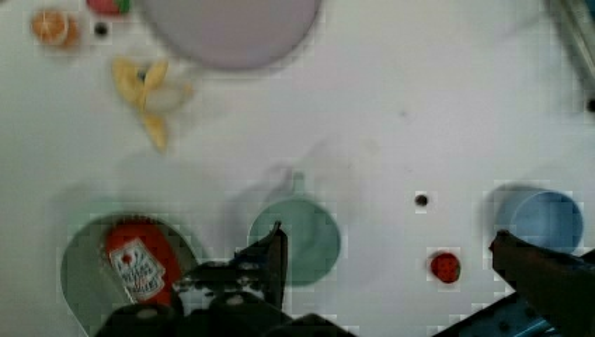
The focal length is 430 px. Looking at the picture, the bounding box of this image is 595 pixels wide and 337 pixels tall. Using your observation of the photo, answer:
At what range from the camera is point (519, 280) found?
151 millimetres

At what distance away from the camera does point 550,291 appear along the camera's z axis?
0.435 ft

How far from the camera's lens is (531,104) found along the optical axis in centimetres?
54.2

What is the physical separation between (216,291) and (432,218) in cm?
47.8

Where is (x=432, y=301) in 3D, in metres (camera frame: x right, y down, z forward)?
(0.163, 0.173, 0.549)

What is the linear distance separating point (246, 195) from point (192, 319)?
44.7 centimetres

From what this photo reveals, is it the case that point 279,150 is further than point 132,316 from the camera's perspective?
Yes

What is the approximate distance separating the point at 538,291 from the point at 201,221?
455 millimetres

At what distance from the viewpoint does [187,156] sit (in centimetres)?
54.5

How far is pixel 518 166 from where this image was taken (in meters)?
0.54

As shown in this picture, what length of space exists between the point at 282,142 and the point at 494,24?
0.30 m

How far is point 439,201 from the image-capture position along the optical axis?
0.55 metres

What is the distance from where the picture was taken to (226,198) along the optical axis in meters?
0.55

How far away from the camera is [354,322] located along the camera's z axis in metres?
0.55

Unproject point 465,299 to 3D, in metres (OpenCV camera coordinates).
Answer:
(0.203, 0.171, 0.547)

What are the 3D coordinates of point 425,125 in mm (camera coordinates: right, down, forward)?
(153, -48, 545)

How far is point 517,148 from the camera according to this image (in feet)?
1.78

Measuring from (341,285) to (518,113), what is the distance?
0.31m

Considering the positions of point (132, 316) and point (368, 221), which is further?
point (368, 221)

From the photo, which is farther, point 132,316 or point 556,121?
point 556,121

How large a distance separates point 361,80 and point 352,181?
5.04 inches
